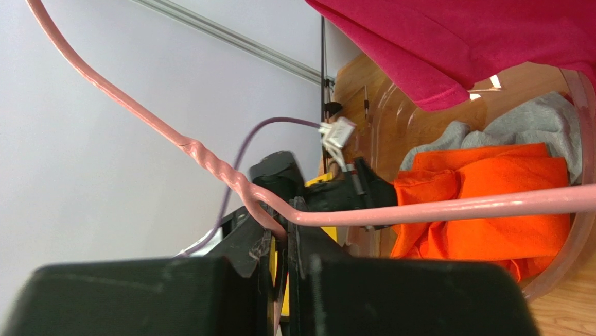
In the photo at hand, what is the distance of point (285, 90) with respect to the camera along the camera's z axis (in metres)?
1.084

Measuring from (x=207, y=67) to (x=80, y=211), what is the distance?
1.686 feet

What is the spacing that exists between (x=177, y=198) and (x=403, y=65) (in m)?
0.724

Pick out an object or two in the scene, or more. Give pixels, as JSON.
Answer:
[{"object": "pink hanger", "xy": [423, 211]}]

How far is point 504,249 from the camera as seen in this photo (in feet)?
1.204

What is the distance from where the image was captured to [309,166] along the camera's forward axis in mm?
1093

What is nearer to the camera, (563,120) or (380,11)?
(380,11)

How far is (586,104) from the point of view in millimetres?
327

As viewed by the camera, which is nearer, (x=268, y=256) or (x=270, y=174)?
(x=268, y=256)

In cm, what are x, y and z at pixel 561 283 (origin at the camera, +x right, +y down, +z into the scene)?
(30.3, 13.2, 39.2)

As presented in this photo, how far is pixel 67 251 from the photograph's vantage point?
0.750m

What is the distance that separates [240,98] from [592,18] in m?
0.811

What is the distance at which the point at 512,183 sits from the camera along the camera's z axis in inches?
15.02

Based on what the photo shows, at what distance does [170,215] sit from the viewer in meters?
0.869

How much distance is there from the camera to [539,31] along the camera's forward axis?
32.4 centimetres

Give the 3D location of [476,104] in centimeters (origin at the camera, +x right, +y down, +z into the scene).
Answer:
(30.2, -10.7, 57.0)

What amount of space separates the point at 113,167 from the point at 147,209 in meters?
0.136

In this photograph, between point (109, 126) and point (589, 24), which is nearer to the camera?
point (589, 24)
